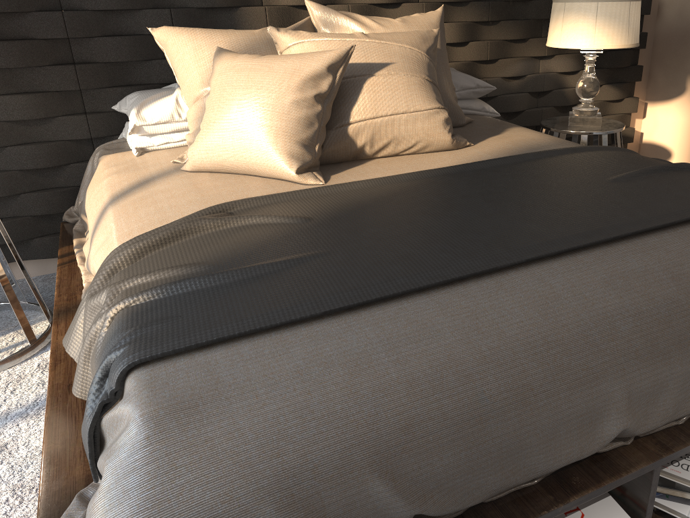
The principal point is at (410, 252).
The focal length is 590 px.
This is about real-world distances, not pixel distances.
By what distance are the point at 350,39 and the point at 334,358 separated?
1371 millimetres

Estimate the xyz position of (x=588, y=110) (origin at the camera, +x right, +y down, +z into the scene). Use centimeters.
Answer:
(95, -76, 314)

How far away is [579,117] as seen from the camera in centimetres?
315

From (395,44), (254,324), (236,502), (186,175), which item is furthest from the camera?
(395,44)

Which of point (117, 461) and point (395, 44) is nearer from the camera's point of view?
point (117, 461)

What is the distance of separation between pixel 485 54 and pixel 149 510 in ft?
9.55

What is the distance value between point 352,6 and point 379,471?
7.98 feet

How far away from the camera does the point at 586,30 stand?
2.86 meters

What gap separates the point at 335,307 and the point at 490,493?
431 millimetres

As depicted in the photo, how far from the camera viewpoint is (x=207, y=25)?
2582 millimetres

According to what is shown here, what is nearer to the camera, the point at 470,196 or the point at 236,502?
the point at 236,502

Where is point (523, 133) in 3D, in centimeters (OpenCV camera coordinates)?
(46, -48, 238)

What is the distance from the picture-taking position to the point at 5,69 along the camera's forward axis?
2.31 m

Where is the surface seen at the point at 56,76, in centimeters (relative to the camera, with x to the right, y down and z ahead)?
(-142, -71, 238)

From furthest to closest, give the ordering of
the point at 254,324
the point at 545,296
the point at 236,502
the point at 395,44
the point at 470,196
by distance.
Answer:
the point at 395,44, the point at 470,196, the point at 545,296, the point at 254,324, the point at 236,502

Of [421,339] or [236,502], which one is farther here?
[421,339]

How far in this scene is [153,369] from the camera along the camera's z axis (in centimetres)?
98

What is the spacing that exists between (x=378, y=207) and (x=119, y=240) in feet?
2.22

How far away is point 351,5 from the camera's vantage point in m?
2.81

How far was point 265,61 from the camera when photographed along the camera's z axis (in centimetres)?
183

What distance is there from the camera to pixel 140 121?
214 cm

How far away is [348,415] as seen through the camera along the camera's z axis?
0.94m

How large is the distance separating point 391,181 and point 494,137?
73 cm
